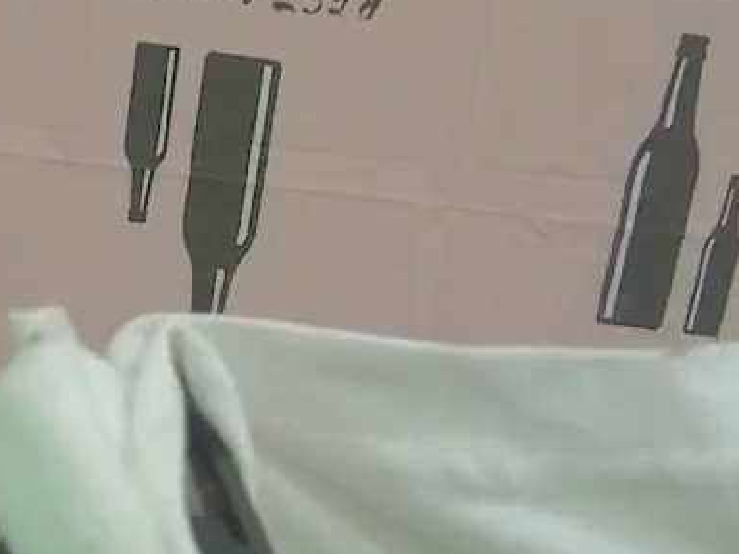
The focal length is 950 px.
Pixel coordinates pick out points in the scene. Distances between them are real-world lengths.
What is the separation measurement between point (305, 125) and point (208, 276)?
4.21 inches

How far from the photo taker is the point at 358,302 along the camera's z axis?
620 mm

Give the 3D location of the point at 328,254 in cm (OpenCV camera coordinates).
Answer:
(-2.7, -1.5, 60.7)

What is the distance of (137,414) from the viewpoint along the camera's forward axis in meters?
0.084

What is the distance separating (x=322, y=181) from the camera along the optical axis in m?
0.597

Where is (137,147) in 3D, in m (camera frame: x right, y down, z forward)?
(-0.136, -0.079, 0.553)

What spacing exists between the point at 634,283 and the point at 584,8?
17.9cm

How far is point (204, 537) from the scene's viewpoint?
0.266 ft

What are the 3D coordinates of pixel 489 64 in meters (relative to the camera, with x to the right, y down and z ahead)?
(0.067, -0.128, 0.620)

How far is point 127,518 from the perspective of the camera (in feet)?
0.236

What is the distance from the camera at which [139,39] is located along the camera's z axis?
542 mm

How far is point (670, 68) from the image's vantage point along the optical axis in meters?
0.661

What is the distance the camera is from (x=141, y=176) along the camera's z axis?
1.826ft

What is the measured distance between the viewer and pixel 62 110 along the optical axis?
53.3cm
